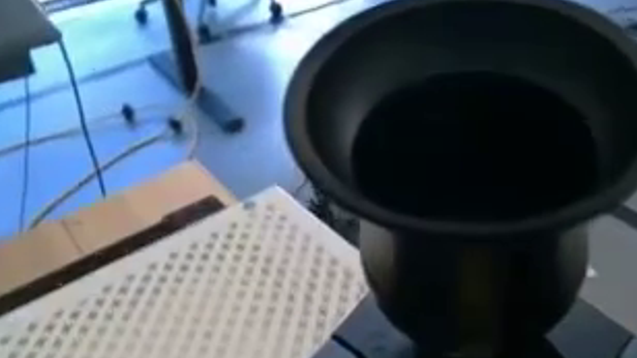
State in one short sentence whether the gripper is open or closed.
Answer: I can't tell, because no gripper fingers are clearly visible.
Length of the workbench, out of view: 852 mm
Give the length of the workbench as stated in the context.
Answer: 852 mm
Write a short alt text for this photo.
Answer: Black flared vessel beside a white perforated object
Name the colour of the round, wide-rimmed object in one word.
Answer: Black
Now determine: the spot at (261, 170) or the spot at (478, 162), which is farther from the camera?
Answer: Between the spot at (261, 170) and the spot at (478, 162), the more distant from the lens is the spot at (261, 170).
